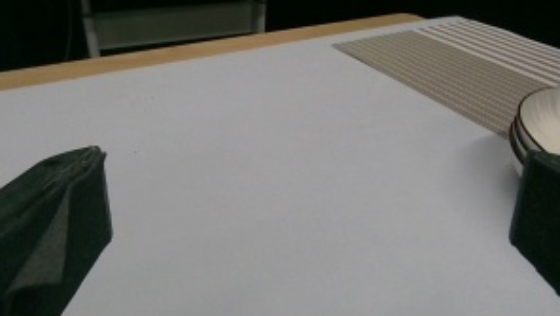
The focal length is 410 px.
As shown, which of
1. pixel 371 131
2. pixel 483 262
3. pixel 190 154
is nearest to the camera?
pixel 483 262

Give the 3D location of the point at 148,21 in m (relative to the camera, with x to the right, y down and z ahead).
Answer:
(-0.531, -0.550, 1.612)

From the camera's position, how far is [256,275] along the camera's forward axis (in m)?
0.22

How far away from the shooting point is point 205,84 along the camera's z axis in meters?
0.41

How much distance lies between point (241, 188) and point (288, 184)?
0.109ft

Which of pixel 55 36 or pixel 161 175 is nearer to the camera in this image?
pixel 161 175

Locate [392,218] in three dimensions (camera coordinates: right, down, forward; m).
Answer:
(0.072, 0.039, 0.267)

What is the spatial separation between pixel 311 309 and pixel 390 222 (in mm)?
86

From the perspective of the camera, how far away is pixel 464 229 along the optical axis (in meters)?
0.26

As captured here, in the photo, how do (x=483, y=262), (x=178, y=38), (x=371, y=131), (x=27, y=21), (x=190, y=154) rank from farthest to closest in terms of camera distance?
(x=178, y=38), (x=27, y=21), (x=371, y=131), (x=190, y=154), (x=483, y=262)

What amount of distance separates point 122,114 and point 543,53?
0.53 m

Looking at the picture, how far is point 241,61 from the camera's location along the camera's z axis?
464mm

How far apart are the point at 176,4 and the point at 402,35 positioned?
1.29m

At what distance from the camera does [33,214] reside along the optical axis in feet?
0.20

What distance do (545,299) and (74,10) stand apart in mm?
1687

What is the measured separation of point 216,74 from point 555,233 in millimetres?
381

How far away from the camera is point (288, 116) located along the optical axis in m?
0.37

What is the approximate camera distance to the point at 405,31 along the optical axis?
587 mm

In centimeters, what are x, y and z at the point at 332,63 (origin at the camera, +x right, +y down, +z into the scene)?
(6.0, -11.0, 47.2)

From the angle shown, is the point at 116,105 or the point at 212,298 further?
the point at 116,105

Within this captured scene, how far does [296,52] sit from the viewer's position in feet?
1.63

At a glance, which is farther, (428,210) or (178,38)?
(178,38)

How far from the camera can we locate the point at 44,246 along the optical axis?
0.211 feet
